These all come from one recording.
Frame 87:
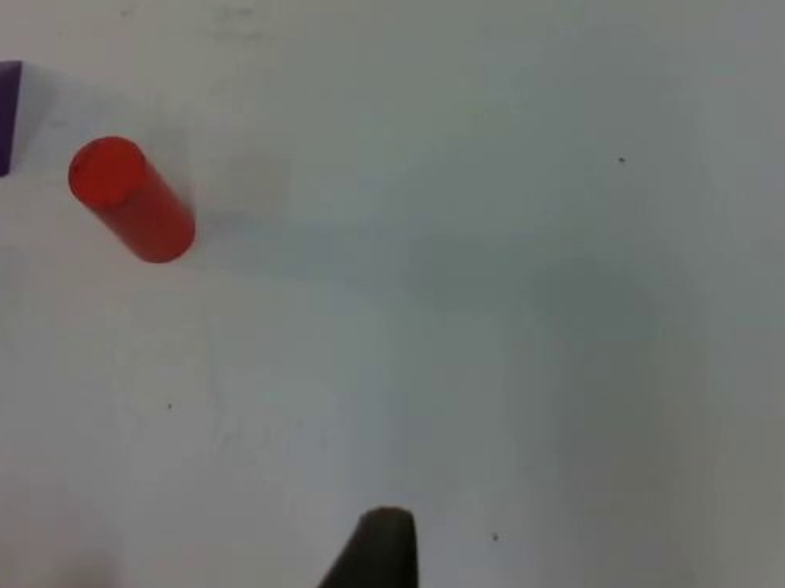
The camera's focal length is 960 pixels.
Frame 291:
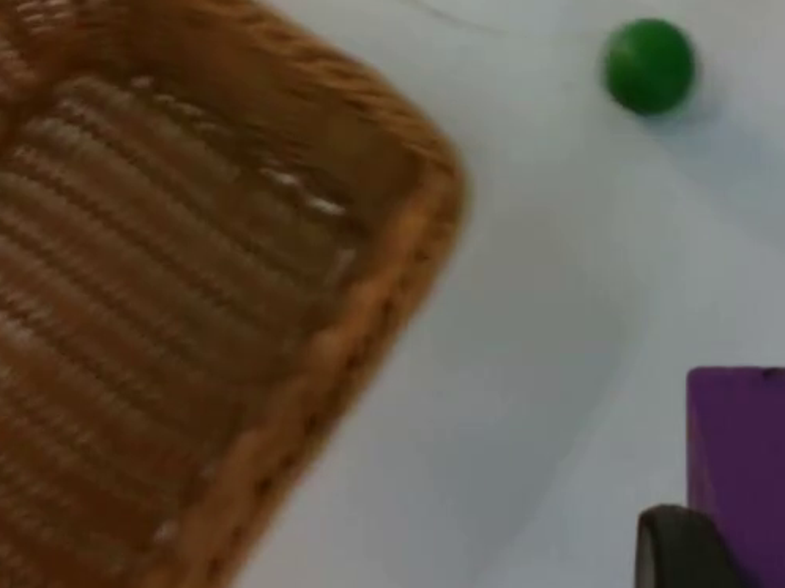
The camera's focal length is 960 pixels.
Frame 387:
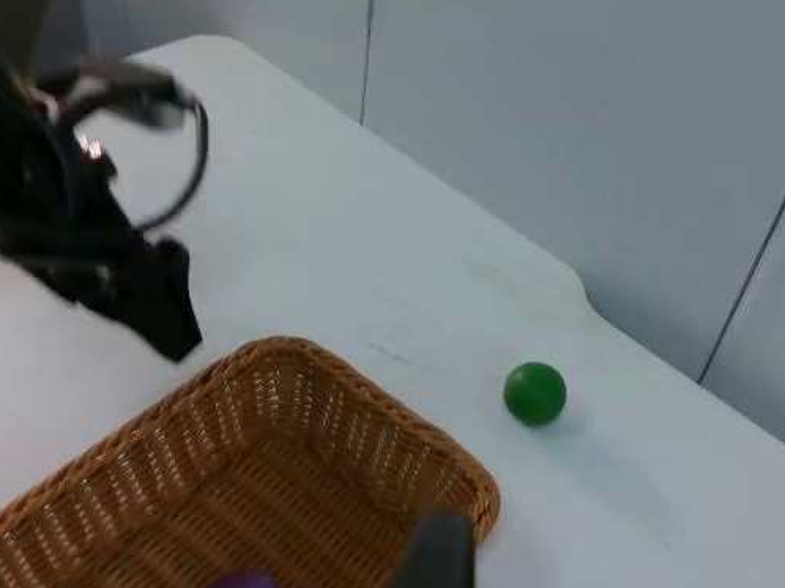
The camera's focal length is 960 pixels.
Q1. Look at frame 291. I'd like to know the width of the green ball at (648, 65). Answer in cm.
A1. It's about 4.1 cm across.

